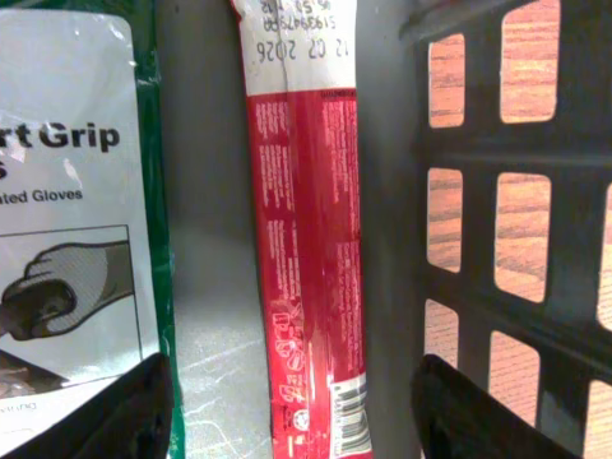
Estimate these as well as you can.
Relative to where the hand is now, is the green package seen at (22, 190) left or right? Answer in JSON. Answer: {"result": "left"}
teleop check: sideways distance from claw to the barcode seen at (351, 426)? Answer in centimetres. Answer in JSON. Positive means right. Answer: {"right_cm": 2.1}
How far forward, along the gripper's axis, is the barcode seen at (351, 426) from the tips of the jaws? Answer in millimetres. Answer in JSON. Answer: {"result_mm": 22}
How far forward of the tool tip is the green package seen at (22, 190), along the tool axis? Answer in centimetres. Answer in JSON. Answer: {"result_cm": 1.7}
